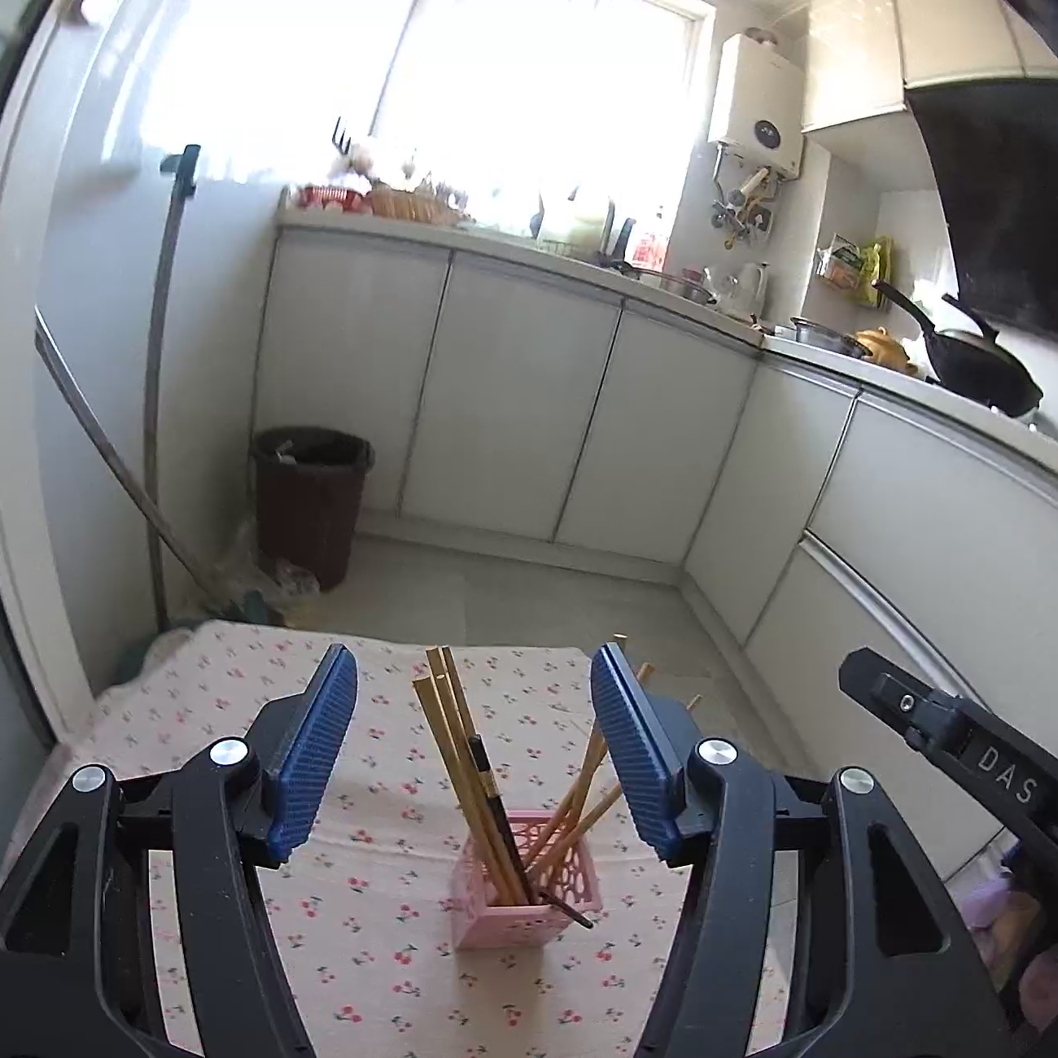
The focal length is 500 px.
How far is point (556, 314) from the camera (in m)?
1.046
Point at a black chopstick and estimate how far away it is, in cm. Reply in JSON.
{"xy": [498, 806], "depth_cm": 25.6}
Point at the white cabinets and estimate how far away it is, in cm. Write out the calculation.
Position in the image: (518, 408)
Edges: (424, 381), (588, 422)
Size in pixels = sqrt((588 - 424)**2 + (422 - 381)**2) = 169 px
Real size ~ 39.9 cm
Depth = focal length * real size / size in pixels = 500 * 39.9 / 169 = 118.0 cm
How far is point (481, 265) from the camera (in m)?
0.989
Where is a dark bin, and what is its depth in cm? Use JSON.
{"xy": [311, 505], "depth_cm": 92.0}
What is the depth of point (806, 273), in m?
1.210
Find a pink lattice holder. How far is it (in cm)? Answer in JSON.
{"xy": [526, 884], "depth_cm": 26.7}
